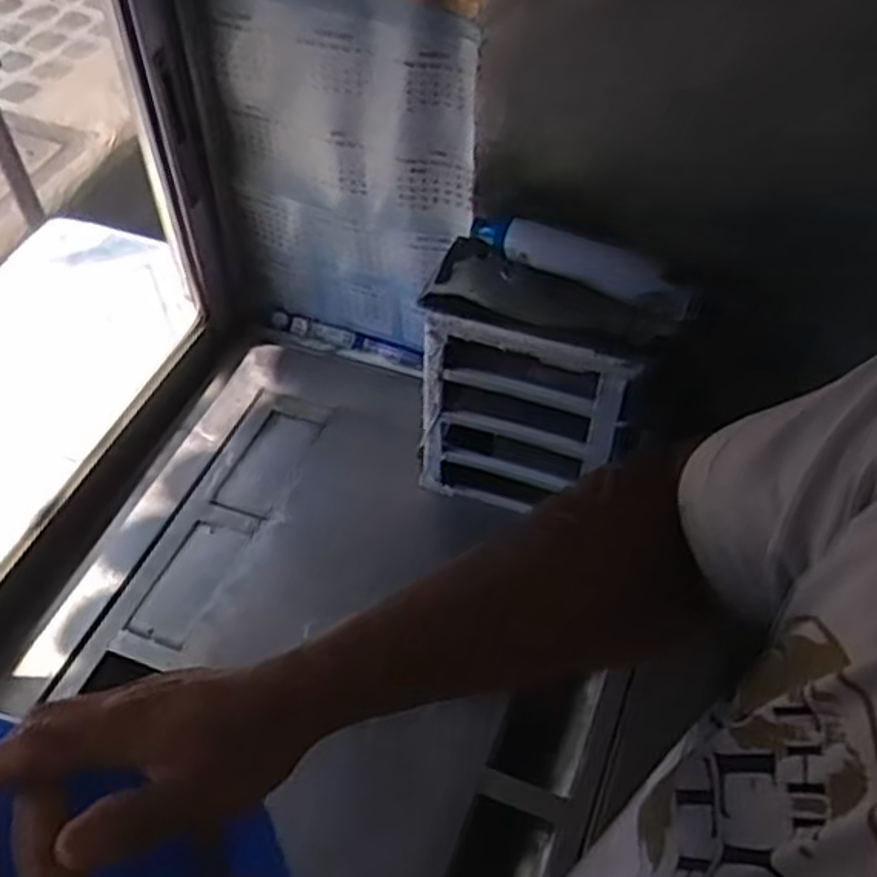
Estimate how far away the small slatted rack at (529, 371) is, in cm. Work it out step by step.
Edge pixels: (560, 276), (470, 497)
Actual size ≈ 25.0 cm
Size in the image = √((560 − 470)² + (497 − 276)²) = 239 px
Focal length ≈ 930 px
Depth = focal length × actual size / size in the image = 930 × 25.0 / 239 = 97.3 cm
